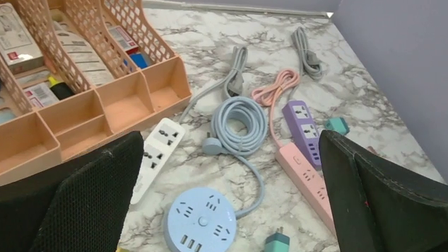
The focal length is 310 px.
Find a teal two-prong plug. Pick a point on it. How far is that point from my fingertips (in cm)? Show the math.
Where the fingertips would meet: pixel (230, 137), depth ≈ 14.9 cm
Teal two-prong plug: pixel (277, 241), depth ≈ 47.8 cm
Forward = object depth − fingertip depth = 47.8 − 14.9 = 32.9 cm
Right of the fingertips ≈ 5.7 cm
Down from the fingertips ≈ 20.5 cm
Total distance = √(forward² + right² + down²) = √(32.9² + 5.7² + 20.5²) = 39.2 cm
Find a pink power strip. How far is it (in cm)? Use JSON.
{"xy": [299, 170], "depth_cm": 59.4}
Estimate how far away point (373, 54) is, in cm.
98.7
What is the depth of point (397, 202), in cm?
7.6
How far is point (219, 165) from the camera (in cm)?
56.4
